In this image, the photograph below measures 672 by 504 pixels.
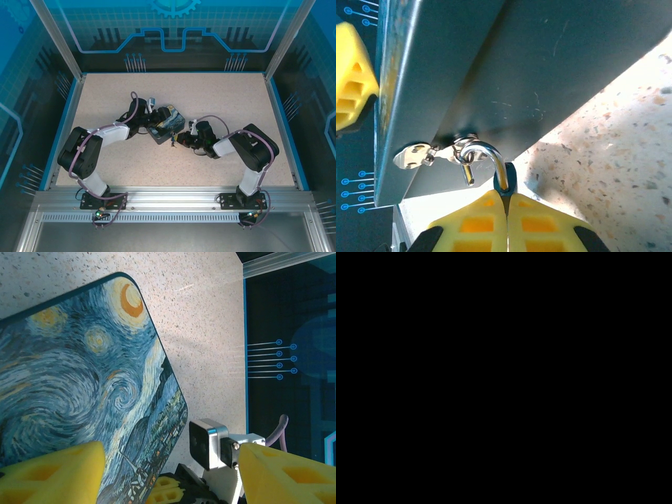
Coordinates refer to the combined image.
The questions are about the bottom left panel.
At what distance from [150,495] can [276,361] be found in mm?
612

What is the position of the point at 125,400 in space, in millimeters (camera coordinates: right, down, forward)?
(-25, 13, 121)

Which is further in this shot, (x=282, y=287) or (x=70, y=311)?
(x=282, y=287)

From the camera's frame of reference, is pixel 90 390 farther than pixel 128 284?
No

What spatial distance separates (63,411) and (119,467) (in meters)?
0.049

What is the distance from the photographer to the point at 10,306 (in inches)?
5.41

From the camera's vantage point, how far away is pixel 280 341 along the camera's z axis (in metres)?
0.640

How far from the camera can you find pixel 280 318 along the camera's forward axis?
0.641m

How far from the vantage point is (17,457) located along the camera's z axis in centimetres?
7.6

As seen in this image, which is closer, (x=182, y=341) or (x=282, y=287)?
(x=182, y=341)

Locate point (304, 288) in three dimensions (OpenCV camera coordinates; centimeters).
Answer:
(40.8, -26.7, 60.4)

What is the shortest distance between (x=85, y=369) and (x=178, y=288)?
0.858 feet

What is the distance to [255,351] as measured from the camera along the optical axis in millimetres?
683

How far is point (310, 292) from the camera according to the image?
0.596 m

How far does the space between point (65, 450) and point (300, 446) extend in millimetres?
706

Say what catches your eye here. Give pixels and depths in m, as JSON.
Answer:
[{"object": "table", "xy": [210, 315], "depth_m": 0.420}]

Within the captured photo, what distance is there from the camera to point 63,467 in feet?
0.220

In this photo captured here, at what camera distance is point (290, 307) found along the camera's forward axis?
62.4cm
